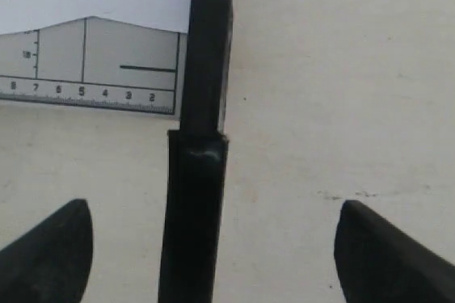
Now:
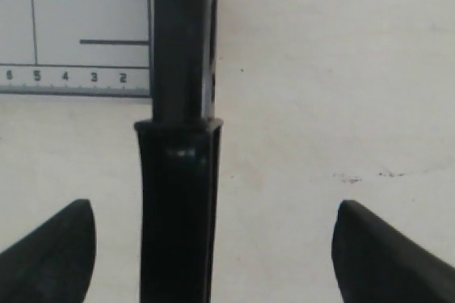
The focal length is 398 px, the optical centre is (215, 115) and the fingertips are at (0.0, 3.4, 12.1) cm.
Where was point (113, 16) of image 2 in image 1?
[149, 49]
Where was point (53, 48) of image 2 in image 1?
[98, 70]
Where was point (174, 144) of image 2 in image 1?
[196, 148]
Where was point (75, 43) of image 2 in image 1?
[116, 67]
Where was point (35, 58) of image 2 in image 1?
[82, 77]
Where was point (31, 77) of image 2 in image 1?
[76, 92]
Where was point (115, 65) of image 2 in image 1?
[147, 87]
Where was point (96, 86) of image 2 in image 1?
[129, 103]
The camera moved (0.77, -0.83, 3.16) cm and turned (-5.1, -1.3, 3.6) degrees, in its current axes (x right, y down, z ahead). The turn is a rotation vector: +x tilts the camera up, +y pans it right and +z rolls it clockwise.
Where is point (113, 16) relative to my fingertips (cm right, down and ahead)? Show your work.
In image 1: (149, 49)
Lens distortion: small
Corrected for the turn = (149, 49) rotated by (5.1, 1.3, -3.6) degrees = (152, 16)
Disparity in x = 152 − 113 = 39 px
Pixels from centre = 152 − 215 = -63 px
Depth = (focal length × move right − pixels from centre × move ahead) ÷ disparity = (398 × 0.77 − (-63) × 3.16) ÷ 39 = (306.46 − (-199.08)) ÷ 39 = 505.54 ÷ 39 = 13.0 cm
Right of the camera = (x − centre x) × depth ÷ focal length = (113 − 215) × 13.0 ÷ 398 = -3.3 cm
Down from the camera = (y − centre y) × depth ÷ focal length = (16 − 115) × 13.0 ÷ 398 = -3.2 cm
Offset = (right, down, depth) − fingertips = (-3.3, -3.2, 13.0) − (0.0, 3.4, 12.1) = (-3.3, -6.6, 0.9) cm
Would the fingertips close on that exact spot? no
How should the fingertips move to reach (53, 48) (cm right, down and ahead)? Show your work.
In image 1: (98, 70)
Lens distortion: small
Corrected for the turn = (98, 70) rotated by (5.1, 1.3, -3.6) degrees = (103, 41)
Disparity in x = 103 − 53 = 50 px
Pixels from centre = 103 − 215 = -112 px
Depth = (focal length × move right − pixels from centre × move ahead) ÷ disparity = (398 × 0.77 − (-112) × 3.16) ÷ 50 = (306.46 − (-353.92)) ÷ 50 = 660.38 ÷ 50 = 13.2 cm
Right of the camera = (x − centre x) × depth ÷ focal length = (53 − 215) × 13.2 ÷ 398 = -5.4 cm
Down from the camera = (y − centre y) × depth ÷ focal length = (48 − 115) × 13.2 ÷ 398 = -2.2 cm
Offset = (right, down, depth) − fingertips = (-5.4, -2.2, 13.2) − (0.0, 3.4, 12.1) = (-5.4, -5.6, 1.1) cm
Would the fingertips close on that exact spot? no
